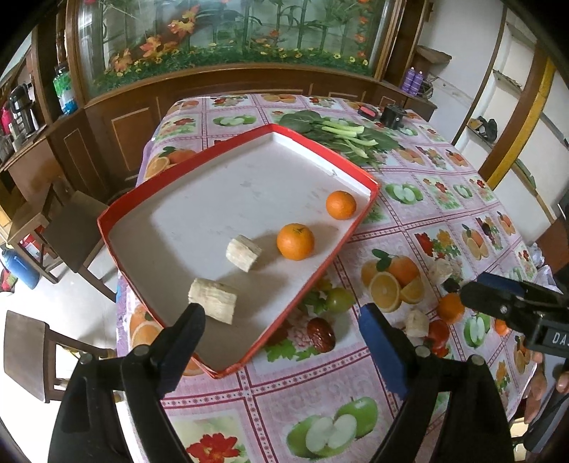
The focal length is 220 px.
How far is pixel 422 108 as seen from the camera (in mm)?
1157

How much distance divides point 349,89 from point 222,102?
112.6 cm

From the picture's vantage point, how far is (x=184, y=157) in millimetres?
283

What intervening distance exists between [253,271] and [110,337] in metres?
1.019

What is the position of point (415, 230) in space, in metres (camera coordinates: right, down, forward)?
(0.192, -0.022, 0.271)

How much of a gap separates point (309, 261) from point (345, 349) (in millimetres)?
92

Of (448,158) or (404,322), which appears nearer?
(404,322)

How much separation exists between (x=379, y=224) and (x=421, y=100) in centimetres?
160.4

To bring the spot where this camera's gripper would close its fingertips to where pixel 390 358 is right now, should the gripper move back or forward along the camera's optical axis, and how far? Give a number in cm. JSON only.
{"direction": "back", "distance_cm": 5.9}

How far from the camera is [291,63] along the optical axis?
0.898m

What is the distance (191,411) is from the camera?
12.3 centimetres

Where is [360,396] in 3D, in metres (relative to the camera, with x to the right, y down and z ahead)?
(0.070, 0.135, 0.151)

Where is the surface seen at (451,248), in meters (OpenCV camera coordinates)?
(0.264, 0.005, 0.264)

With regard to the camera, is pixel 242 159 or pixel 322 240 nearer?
pixel 322 240

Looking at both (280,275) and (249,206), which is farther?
(249,206)

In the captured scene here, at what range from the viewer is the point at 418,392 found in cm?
4.8

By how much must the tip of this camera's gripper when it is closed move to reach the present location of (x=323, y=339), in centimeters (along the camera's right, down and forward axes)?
(3.5, 4.2, 3.3)

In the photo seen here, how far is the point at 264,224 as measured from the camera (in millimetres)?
231

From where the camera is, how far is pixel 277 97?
453mm

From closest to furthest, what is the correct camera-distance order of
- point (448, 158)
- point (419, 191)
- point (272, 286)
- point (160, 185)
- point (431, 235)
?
point (272, 286), point (160, 185), point (431, 235), point (419, 191), point (448, 158)

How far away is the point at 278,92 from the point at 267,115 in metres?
0.848

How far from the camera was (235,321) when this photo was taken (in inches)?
6.69

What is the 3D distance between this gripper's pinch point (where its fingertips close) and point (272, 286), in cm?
6.3

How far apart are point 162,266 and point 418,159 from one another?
0.527 m

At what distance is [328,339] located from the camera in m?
0.164

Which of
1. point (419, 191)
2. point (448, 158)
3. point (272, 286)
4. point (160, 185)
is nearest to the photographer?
point (272, 286)

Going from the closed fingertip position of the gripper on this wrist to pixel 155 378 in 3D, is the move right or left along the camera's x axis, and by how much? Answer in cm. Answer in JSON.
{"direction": "left", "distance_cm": 4.6}
